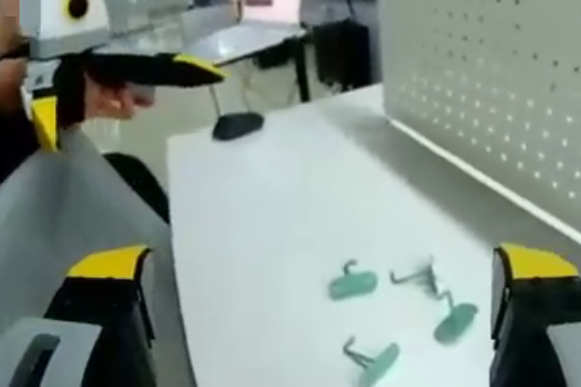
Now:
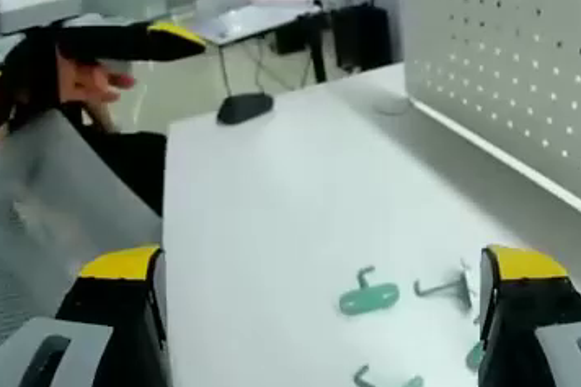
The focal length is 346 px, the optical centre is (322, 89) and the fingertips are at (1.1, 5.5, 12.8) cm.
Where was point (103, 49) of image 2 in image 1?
[130, 75]
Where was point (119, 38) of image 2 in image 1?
[145, 66]
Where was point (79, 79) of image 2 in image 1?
[102, 99]
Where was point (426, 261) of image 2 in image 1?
[400, 255]
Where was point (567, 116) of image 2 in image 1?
[533, 132]
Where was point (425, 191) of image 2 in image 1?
[399, 198]
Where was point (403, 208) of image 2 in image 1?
[381, 212]
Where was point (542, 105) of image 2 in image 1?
[509, 122]
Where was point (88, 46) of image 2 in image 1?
[115, 71]
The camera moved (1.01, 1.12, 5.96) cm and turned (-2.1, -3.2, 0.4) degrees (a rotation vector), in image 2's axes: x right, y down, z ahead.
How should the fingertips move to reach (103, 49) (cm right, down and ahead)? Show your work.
In image 1: (130, 75)
Lens distortion: too large to triangulate
Depth ~ 23.2 cm
Right of the camera ~ -17.2 cm
Down from the camera ~ -3.2 cm
Offset = (right, down, depth) - fingertips = (-17.2, -3.2, 23.2) - (1.1, 5.5, 12.8) = (-18.3, -8.7, 10.4) cm
Between the fingers? no
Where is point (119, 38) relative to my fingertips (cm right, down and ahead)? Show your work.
In image 1: (145, 66)
Lens distortion: too large to triangulate
Depth ~ 22.9 cm
Right of the camera ~ -15.4 cm
Down from the camera ~ -3.9 cm
Offset = (right, down, depth) - fingertips = (-15.4, -3.9, 22.9) - (1.1, 5.5, 12.8) = (-16.5, -9.4, 10.1) cm
Between the fingers? no
